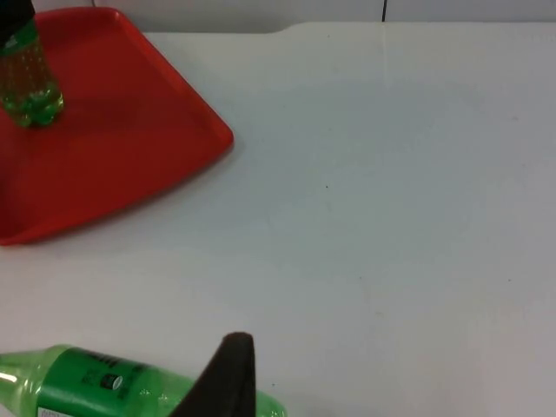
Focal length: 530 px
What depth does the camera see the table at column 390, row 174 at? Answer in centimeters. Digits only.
54

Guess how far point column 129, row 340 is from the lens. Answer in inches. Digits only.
17

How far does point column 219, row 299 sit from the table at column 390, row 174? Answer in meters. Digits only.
0.22

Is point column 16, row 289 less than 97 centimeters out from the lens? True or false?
true

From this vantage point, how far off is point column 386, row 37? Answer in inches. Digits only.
27

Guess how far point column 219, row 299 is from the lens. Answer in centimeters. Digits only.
45

